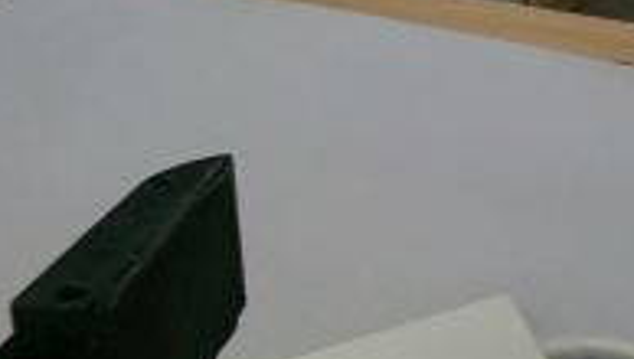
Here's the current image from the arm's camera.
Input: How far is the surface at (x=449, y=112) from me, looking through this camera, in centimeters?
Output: About 41.7 centimeters
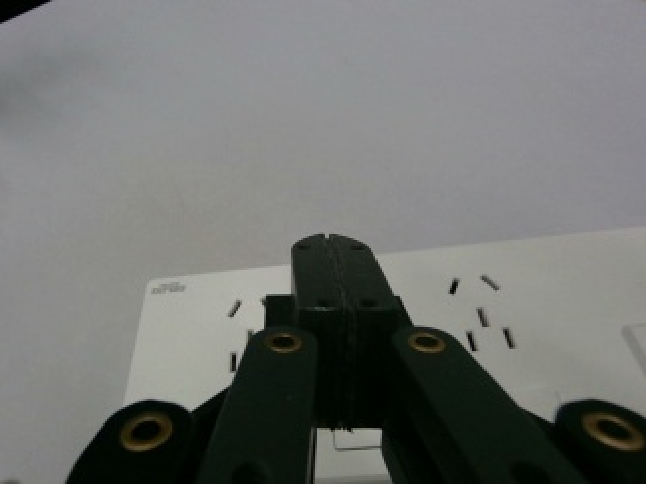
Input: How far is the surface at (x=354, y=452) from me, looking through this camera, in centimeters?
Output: About 14.2 centimeters
